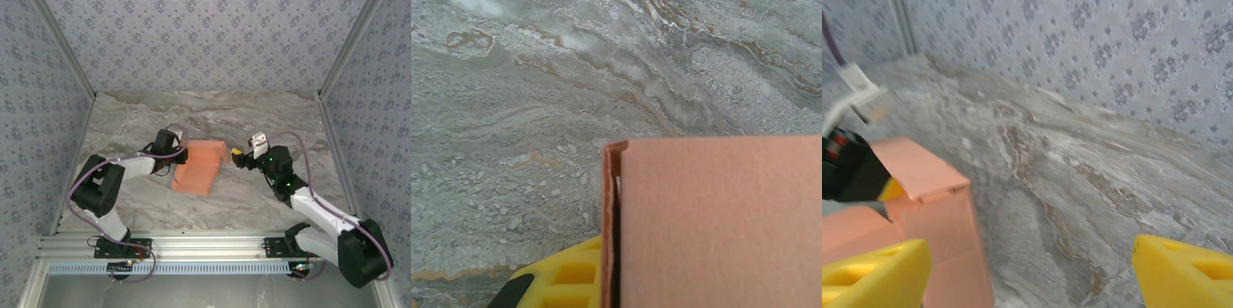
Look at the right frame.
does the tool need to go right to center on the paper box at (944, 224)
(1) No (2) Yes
1

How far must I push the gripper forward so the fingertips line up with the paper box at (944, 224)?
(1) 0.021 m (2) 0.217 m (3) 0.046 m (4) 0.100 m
3

